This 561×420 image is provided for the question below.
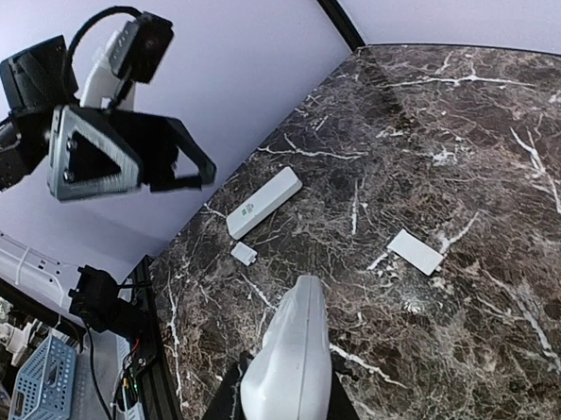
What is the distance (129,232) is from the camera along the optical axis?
0.667 metres

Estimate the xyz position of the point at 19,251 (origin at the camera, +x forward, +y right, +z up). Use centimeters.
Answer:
(38.5, -40.4, -6.4)

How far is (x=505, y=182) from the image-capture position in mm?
275

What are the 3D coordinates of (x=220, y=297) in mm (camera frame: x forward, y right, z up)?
(447, -86, -126)

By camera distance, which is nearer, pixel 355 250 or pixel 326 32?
pixel 355 250

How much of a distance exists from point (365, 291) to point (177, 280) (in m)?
0.364

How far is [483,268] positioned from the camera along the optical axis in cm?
24.6

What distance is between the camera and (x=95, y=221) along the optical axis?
62.4 centimetres

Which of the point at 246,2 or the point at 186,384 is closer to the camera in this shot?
the point at 186,384

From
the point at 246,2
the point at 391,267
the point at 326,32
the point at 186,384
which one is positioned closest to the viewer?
the point at 391,267

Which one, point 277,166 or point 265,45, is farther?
point 265,45

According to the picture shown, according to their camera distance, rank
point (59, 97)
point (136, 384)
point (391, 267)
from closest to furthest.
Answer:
1. point (59, 97)
2. point (391, 267)
3. point (136, 384)

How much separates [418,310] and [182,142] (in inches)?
9.68

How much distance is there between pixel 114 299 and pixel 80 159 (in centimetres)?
36.4

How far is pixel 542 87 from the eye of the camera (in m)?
0.296

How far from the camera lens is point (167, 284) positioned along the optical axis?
0.565m

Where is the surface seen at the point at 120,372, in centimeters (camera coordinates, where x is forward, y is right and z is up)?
(48.5, -28.8, -29.3)

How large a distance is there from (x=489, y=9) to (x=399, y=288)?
1.479ft

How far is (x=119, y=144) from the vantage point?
0.564ft

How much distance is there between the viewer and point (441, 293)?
25.9 cm

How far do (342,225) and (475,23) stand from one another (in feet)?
1.371

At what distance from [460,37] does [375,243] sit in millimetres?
431

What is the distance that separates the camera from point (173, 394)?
38.1 centimetres
